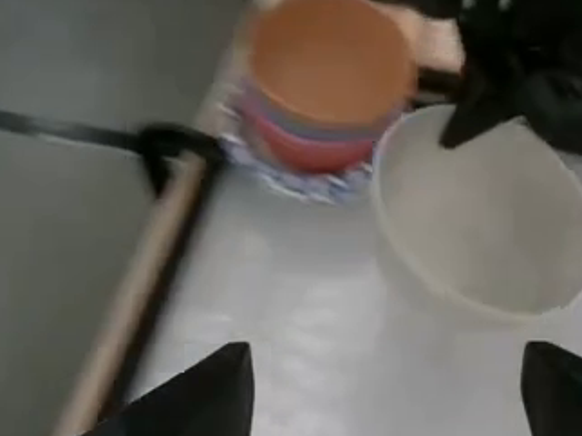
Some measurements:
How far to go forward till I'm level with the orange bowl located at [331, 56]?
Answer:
17.4 inches
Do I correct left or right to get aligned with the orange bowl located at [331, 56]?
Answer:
left
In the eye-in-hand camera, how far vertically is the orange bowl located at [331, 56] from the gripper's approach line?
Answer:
up by 2.2 inches
